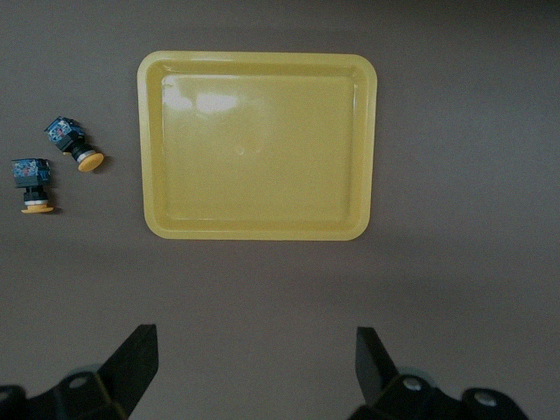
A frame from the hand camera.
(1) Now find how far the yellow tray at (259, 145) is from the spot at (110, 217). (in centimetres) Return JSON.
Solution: {"answer_cm": 25.9}
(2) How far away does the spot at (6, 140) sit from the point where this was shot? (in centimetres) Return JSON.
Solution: {"answer_cm": 50.6}
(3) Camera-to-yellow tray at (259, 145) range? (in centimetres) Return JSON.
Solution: {"answer_cm": 51.1}
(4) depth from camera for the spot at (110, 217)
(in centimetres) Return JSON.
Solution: {"answer_cm": 52.7}
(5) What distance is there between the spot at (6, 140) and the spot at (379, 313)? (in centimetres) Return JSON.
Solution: {"answer_cm": 64.1}
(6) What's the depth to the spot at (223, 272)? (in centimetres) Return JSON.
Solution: {"answer_cm": 54.3}
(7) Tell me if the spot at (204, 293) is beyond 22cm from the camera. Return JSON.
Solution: {"answer": true}
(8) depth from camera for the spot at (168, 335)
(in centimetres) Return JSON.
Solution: {"answer_cm": 55.9}
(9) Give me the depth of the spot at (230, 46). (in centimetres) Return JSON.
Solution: {"answer_cm": 48.7}
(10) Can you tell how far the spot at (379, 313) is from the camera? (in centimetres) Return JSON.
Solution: {"answer_cm": 55.8}
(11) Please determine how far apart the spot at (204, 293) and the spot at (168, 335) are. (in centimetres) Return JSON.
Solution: {"answer_cm": 9.7}
